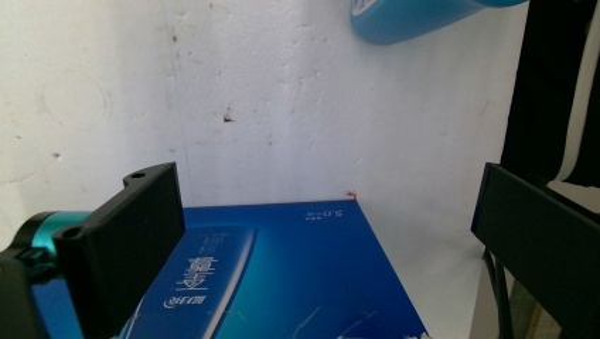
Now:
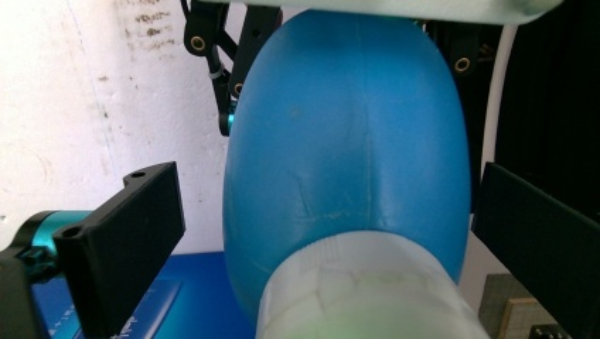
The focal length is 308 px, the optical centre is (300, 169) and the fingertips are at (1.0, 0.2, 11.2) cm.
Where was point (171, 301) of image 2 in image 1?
[251, 244]
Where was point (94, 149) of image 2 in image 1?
[159, 78]
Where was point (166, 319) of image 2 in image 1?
[251, 260]
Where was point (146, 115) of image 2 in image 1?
[219, 39]
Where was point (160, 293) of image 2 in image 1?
[235, 237]
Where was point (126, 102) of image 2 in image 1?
[198, 24]
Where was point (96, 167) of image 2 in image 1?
[160, 100]
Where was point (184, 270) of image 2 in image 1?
[254, 218]
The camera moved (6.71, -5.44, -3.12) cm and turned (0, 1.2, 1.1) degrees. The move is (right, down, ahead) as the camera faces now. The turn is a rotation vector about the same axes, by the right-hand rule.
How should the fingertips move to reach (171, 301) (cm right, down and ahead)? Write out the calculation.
Match in image 1: (251, 244)
Lens distortion: small
Corrected for the turn = (251, 244) rotated by (0, -1.2, -1.1) degrees = (246, 245)
Parallax in x = 246 − 171 = 75 px
Pixels from centre = 246 − 300 = -54 px
Depth = (focal length × move right − pixels from centre × move ahead) ÷ parallax = (308 × 6.71 − (-54) × (-3.12)) ÷ 75 = (2066.68 − 168.48) ÷ 75 = 1898.2 ÷ 75 = 25.3 cm
Right of the camera ≈ -10.6 cm
Down from the camera ≈ 11.0 cm
Offset = (right, down, depth) − fingertips = (-10.6, 11.0, 25.3) − (1.0, 0.2, 11.2) = (-11.6, 10.8, 14.1) cm
Between the fingers? no
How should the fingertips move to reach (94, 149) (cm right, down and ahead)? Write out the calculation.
Match in image 1: (159, 78)
Lens distortion: small
Corrected for the turn = (159, 78) rotated by (0, -1.2, -1.1) degrees = (149, 80)
Parallax in y = 80 − 149 = -69 px
Pixels from centre = 80 − 169 = -89 px
Depth = (focal length × move down − pixels from centre × move ahead) ÷ parallax = (308 × (-5.44) − (-89) × (-3.12)) ÷ (-69) = (-1675.52 − 277.68) ÷ (-69) = -1953.2 ÷ (-69) = 28.3 cm
Right of the camera ≈ -19.1 cm
Down from the camera ≈ -1.9 cm
Offset = (right, down, depth) − fingertips = (-19.1, -1.9, 28.3) − (1.0, 0.2, 11.2) = (-20.1, -2.1, 17.1) cm
Between the fingers? no
